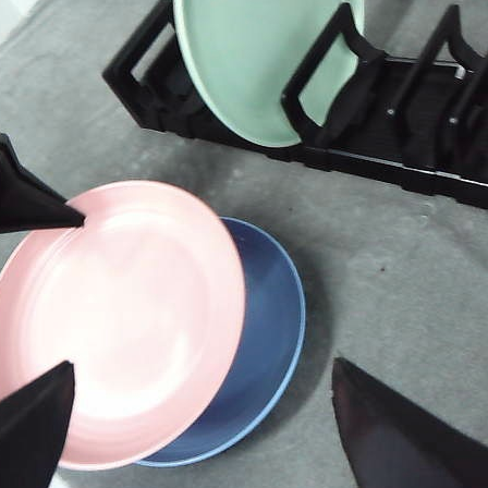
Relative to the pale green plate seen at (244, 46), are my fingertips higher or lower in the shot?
lower
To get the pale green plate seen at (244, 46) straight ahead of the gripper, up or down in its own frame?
up
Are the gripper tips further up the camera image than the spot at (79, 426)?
yes
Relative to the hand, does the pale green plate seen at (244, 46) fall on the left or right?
right
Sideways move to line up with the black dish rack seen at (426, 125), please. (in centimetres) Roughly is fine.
right 18
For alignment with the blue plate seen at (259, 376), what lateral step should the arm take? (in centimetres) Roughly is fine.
right 4
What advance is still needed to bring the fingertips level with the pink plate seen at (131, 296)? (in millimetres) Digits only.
220
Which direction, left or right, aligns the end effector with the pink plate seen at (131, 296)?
left
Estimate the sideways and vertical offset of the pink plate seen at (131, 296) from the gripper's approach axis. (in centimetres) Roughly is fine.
left 5, down 8
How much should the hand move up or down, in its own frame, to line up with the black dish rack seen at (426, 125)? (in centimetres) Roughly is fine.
up 3
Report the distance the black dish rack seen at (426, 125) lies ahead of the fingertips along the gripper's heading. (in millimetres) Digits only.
292
